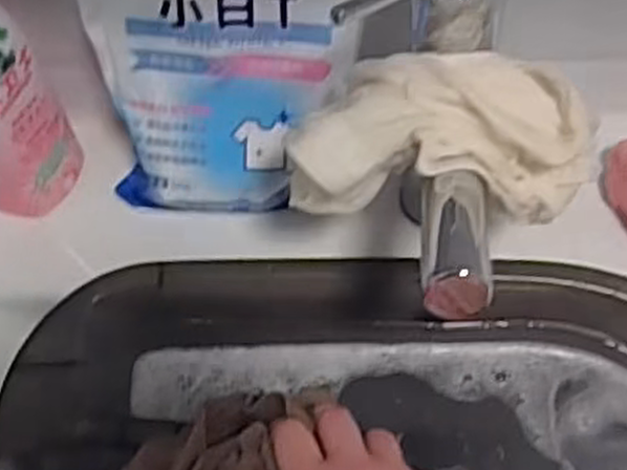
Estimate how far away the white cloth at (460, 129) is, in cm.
40.6
